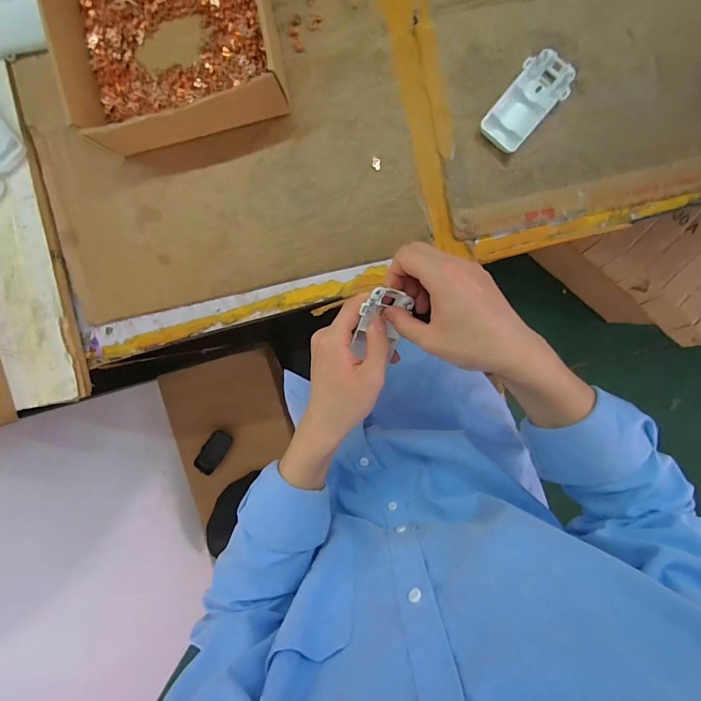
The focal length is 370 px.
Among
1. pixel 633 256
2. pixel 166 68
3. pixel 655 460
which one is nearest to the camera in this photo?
pixel 655 460

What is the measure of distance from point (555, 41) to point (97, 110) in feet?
1.54

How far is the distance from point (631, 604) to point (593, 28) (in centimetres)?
49.5

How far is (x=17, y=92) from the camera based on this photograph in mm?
426

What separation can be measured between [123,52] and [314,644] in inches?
23.82

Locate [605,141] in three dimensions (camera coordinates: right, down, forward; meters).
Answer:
(0.257, -0.211, 0.372)

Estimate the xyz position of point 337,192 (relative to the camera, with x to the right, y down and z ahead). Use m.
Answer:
(-0.015, -0.173, 0.403)

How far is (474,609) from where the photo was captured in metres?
0.26

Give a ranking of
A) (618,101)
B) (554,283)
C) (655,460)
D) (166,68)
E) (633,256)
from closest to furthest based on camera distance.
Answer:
(655,460), (618,101), (166,68), (633,256), (554,283)

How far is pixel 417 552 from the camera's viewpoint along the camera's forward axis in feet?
1.05

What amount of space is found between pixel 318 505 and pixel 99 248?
397 millimetres

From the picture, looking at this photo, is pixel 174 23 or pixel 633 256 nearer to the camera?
pixel 174 23

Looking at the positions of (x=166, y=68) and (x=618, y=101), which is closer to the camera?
(x=618, y=101)

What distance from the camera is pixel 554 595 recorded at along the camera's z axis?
0.800 ft

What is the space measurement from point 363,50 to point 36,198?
0.41 metres

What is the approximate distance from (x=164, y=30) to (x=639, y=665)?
664mm

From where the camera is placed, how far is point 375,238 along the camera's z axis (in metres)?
0.41

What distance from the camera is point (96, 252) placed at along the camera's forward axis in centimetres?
44.7

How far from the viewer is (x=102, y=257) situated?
0.45 meters

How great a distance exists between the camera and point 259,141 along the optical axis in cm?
40.9

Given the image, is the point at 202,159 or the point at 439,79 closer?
the point at 439,79

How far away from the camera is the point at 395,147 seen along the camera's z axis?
392 mm

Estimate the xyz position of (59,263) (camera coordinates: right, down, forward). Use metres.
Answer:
(-0.351, -0.105, 0.445)
